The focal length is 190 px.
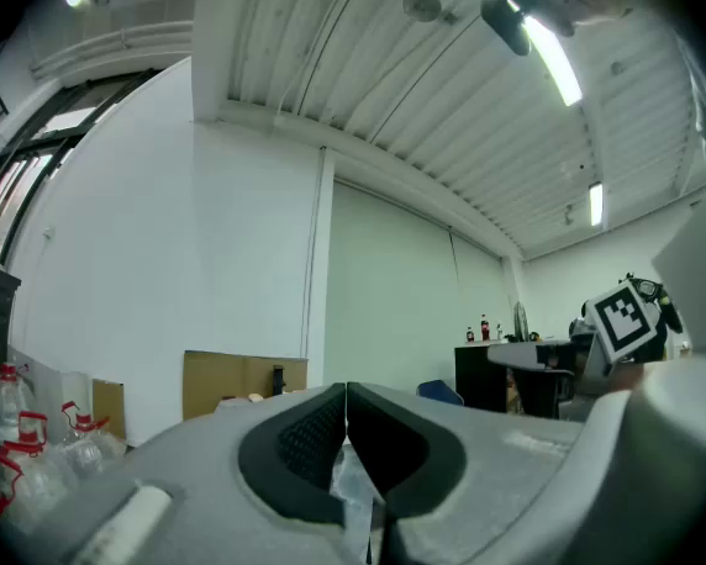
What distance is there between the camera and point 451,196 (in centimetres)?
219.7

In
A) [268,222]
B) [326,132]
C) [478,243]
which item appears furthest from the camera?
[478,243]

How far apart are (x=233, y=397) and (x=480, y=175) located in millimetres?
3091

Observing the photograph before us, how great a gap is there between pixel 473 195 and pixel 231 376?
3.20 meters

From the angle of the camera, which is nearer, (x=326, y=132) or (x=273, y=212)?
(x=273, y=212)

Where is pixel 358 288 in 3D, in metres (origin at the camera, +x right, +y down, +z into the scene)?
(0.043, 0.043, 1.453)

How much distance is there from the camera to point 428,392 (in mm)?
1068

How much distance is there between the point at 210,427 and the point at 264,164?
5.119ft

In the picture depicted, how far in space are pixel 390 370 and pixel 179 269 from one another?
1.55m

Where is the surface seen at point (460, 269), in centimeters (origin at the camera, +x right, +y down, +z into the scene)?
(144.0, -18.6, 229.8)

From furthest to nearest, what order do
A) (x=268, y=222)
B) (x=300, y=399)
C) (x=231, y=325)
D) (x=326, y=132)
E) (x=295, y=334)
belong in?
(x=326, y=132) > (x=268, y=222) > (x=295, y=334) > (x=231, y=325) > (x=300, y=399)

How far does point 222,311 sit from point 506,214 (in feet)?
12.65

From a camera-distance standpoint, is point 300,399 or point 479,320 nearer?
point 300,399

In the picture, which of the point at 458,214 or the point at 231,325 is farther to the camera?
the point at 458,214

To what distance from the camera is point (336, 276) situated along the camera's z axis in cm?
138.5

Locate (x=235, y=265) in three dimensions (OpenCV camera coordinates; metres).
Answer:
(-0.629, -0.095, 0.898)

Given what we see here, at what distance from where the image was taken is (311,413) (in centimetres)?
7.0

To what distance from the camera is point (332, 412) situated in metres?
0.09

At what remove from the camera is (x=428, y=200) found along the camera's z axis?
201.6 cm

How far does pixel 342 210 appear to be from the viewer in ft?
5.28

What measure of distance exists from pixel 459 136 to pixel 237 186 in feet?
6.68

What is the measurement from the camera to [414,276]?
1792 millimetres

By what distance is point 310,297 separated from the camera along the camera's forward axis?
40.15 inches
